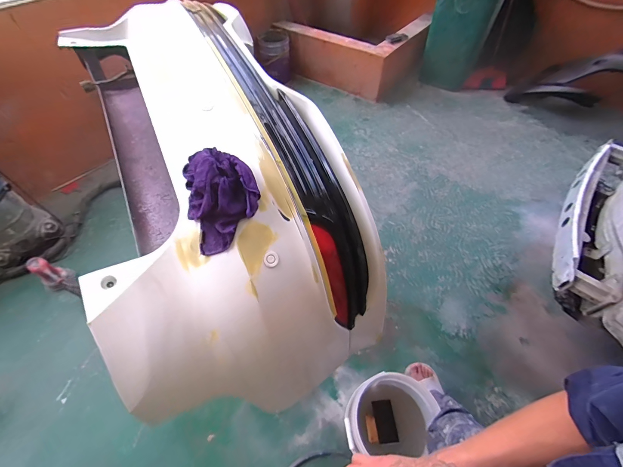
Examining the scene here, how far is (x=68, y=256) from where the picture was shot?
1.589 m

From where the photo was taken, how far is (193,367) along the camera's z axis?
1.883 ft

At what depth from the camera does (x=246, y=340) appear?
589 mm

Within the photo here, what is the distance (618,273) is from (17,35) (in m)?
2.761

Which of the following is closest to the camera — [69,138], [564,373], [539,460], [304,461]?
[539,460]

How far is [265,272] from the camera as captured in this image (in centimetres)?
57.9

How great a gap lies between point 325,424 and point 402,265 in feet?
2.846

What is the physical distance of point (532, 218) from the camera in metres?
1.735

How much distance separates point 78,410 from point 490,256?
209.9 cm

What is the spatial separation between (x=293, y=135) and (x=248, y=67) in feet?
0.902

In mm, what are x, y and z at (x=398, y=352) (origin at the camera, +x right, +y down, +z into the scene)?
(397, 545, 1336)

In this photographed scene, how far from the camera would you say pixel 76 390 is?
1.243 m

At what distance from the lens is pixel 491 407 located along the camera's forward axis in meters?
1.230

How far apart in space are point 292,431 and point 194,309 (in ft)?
2.917

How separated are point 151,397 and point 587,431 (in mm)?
656

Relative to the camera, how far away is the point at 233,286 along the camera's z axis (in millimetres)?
572

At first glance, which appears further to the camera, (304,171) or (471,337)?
(471,337)

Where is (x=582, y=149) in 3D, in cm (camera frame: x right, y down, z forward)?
(179.9, -55.8, 193.3)

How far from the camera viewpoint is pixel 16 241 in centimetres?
153.0

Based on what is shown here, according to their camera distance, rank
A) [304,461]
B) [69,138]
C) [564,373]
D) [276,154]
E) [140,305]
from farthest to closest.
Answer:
[69,138]
[564,373]
[304,461]
[276,154]
[140,305]

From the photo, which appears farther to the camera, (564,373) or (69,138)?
(69,138)

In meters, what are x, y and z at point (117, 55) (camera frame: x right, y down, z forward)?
(-0.770, -0.706, 1.156)

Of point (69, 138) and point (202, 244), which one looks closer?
point (202, 244)
